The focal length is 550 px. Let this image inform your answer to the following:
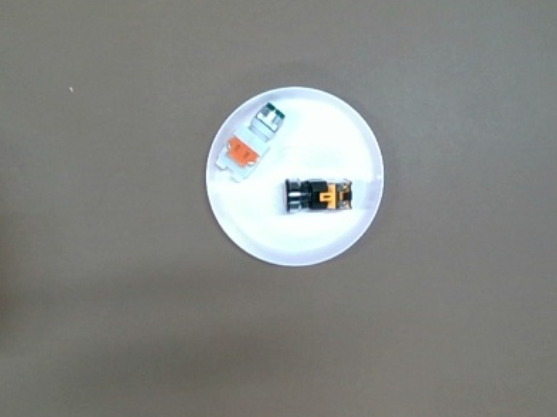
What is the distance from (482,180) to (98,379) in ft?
1.57

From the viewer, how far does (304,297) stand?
59.8cm

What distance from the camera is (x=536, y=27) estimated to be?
57.3cm

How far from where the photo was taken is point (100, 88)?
1.973 ft

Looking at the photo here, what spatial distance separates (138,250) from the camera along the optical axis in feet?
1.99

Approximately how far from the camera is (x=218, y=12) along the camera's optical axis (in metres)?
0.59

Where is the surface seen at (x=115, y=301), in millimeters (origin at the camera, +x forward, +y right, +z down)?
(610, -181, 104)

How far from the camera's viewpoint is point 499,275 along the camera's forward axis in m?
0.58

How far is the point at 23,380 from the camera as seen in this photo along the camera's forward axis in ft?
2.03

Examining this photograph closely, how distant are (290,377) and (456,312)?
7.76 inches

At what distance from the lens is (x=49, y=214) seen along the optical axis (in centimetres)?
61.0

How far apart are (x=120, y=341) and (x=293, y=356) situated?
19.6 cm

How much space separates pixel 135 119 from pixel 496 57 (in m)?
0.38

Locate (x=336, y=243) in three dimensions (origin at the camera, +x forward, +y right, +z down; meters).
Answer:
(0.585, 0.061, 0.038)

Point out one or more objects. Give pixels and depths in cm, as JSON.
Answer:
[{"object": "small white plate", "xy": [300, 237], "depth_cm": 59.4}, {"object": "orange switch", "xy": [320, 193], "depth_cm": 55.6}]
